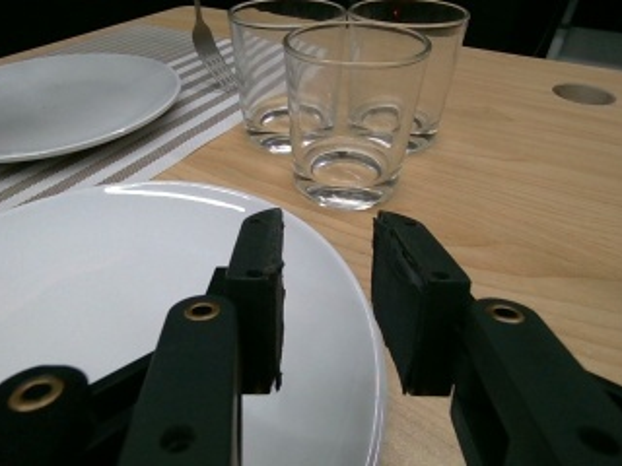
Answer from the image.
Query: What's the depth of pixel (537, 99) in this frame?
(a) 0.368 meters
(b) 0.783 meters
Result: (a)
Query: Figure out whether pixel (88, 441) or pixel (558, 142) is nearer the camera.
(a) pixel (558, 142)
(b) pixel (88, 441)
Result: (b)
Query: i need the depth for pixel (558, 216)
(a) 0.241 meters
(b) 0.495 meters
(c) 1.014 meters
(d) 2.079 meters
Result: (a)
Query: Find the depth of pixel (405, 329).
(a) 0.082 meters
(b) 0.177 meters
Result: (a)
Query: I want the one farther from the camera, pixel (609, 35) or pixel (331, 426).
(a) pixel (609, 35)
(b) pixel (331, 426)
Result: (a)
